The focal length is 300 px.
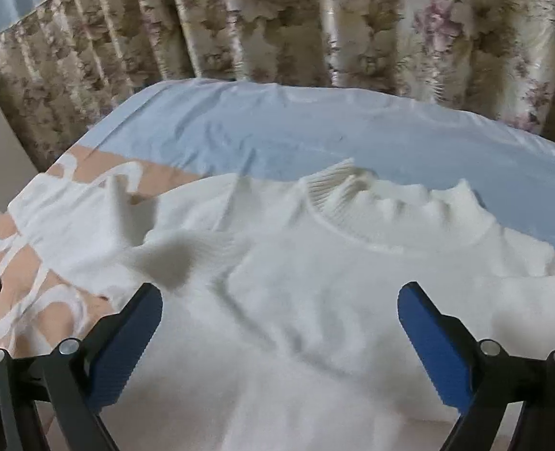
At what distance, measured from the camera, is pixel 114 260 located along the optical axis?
0.775 feet

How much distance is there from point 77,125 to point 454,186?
5.484ft

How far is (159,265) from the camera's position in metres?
0.228

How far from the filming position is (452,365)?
6.6 cm

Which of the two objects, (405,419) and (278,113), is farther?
(278,113)

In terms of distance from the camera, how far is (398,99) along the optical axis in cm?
38.5

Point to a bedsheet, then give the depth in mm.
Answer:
[276, 127], 370 mm

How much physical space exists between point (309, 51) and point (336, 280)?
609 mm

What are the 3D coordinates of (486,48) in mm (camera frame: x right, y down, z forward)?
(426, -348, 408)

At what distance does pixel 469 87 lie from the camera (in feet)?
1.578

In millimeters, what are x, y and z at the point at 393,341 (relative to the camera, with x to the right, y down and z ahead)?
(79, 80, 181)

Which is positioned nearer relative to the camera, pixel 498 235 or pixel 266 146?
pixel 498 235

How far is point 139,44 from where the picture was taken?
708mm

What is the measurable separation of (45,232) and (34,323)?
5.22 inches

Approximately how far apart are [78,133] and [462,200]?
5.578ft

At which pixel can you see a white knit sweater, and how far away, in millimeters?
(324, 329), 195 millimeters

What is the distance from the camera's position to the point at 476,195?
25.8cm

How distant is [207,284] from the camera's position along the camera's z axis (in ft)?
0.742

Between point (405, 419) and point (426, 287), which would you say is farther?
point (426, 287)
